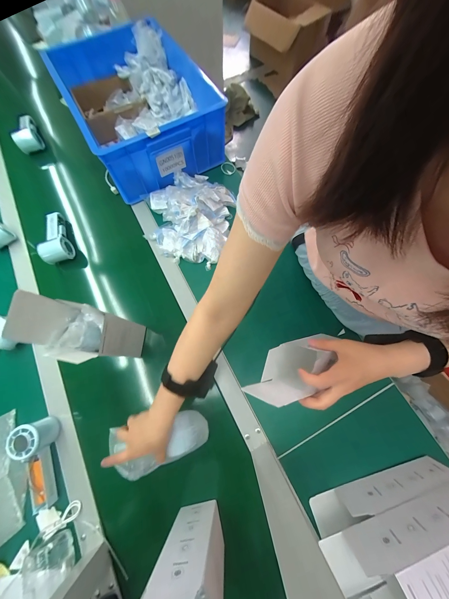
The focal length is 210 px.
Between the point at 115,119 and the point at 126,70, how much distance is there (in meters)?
0.162

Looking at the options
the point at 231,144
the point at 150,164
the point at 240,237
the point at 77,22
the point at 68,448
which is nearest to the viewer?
the point at 240,237

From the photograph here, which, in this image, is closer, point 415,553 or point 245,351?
point 415,553

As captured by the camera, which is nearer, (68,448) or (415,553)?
(415,553)

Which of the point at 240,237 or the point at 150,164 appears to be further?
the point at 150,164

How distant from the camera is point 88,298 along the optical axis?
1252 millimetres

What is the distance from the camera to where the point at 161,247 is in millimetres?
551

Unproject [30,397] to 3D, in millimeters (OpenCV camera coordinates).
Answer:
(-518, 263, 565)

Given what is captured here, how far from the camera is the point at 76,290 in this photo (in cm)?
118.6

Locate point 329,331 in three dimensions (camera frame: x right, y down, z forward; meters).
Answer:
(0.251, 0.076, 0.502)

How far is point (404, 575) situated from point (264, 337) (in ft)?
1.257

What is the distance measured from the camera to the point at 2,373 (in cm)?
52.5

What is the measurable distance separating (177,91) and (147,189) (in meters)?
0.357

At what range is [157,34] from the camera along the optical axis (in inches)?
23.72

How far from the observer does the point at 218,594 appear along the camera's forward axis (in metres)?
0.288

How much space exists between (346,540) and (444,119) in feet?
1.676

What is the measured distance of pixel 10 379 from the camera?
0.537 m

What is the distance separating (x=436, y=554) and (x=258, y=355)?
1.185 feet

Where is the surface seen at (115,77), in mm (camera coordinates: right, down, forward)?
(-345, -700, 668)

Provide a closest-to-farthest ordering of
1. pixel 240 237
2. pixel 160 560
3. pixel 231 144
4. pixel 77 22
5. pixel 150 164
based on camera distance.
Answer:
pixel 240 237 → pixel 160 560 → pixel 150 164 → pixel 77 22 → pixel 231 144

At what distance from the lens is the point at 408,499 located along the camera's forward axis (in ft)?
1.116

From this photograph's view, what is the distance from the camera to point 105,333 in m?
0.357

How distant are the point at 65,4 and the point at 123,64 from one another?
271 mm
